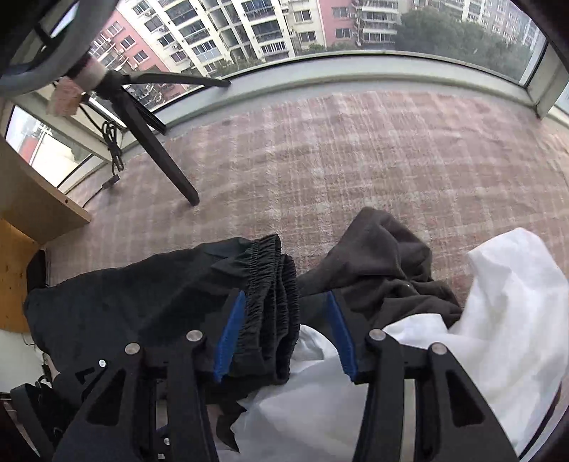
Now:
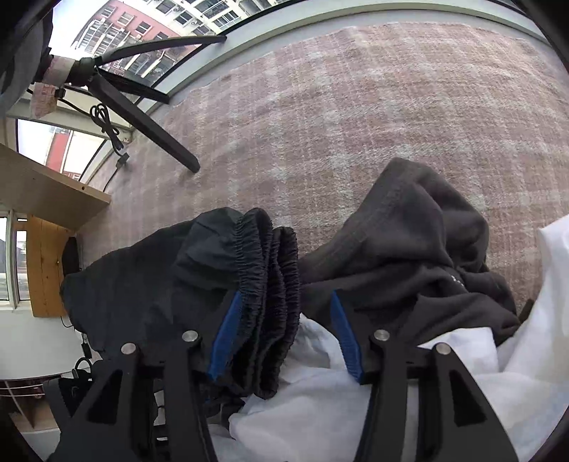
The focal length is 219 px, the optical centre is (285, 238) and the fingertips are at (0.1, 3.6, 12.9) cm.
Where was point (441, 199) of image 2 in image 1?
[397, 235]
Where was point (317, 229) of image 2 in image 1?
[305, 258]
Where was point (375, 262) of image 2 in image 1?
[352, 279]
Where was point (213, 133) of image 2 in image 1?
[213, 172]
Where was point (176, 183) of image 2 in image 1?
[173, 212]
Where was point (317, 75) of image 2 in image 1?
[308, 136]
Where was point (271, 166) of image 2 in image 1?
[267, 207]
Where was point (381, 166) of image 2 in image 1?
[353, 212]
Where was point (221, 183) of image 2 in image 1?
[221, 217]
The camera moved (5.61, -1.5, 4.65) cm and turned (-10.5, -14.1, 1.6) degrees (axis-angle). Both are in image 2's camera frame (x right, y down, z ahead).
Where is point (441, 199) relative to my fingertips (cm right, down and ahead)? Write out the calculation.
Same point in image 1: (397, 235)
Lens distortion: too large to triangulate
Depth by eye ≈ 13.6 cm
Right of the camera ≈ 12.1 cm
Down from the camera ≈ -3.0 cm
Offset = (right, down, depth) - fingertips = (12.1, -3.0, 13.6) - (0.1, 3.6, 12.9) = (12.0, -6.6, 0.7) cm
Is that point where the fingertips would close? no
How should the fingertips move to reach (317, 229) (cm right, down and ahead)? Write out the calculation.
Same point in image 1: (305, 258)
Lens distortion: small
With the camera's turn undone = (305, 258) rotated by (10.5, 14.1, -1.6) degrees = (362, 216)
Disparity in x = 362 - 317 = 45 px
Pixels from centre = 362 - 285 = 77 px
Depth = (focal length · move right - pixels from centre · move ahead) / disparity = (219 · 5.61 - 77 · 4.65) / 45 = (1228.59 - 358.05) / 45 = 870.54 / 45 = 19.3 cm
Right of the camera = (x - centre x) · depth / focal length = (317 - 285) · 19.3 / 219 = 2.8 cm
Down from the camera = (y - centre y) · depth / focal length = (229 - 238) · 19.3 / 219 = -0.8 cm
Offset = (right, down, depth) - fingertips = (2.8, -0.8, 19.3) - (0.1, 3.6, 12.9) = (2.7, -4.4, 6.4) cm
Is that point where the fingertips would close? no
